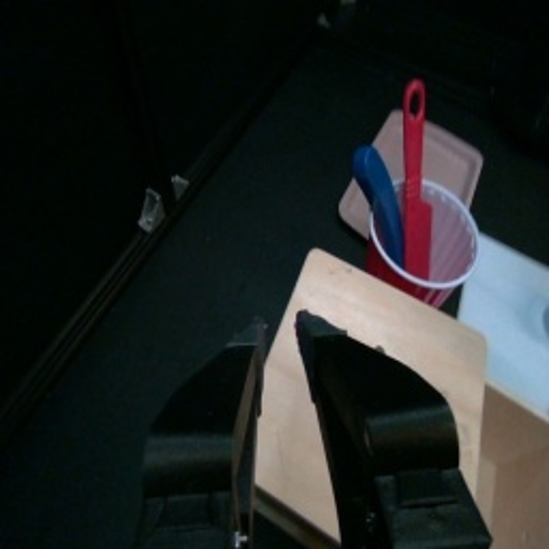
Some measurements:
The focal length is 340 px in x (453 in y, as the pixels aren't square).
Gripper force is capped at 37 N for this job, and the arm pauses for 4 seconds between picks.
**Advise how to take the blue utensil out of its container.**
Grip its handle and lift it gently upward.

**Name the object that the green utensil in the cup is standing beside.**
No green utensil; they're red and blue.

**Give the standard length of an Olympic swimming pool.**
An Olympic swimming pool is 50 metres long.

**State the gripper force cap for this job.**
The gripper force is capped at 37 N.

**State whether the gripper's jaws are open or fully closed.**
Slightly open

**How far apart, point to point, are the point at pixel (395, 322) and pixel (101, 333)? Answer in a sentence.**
They're about 34.6 centimeters apart.

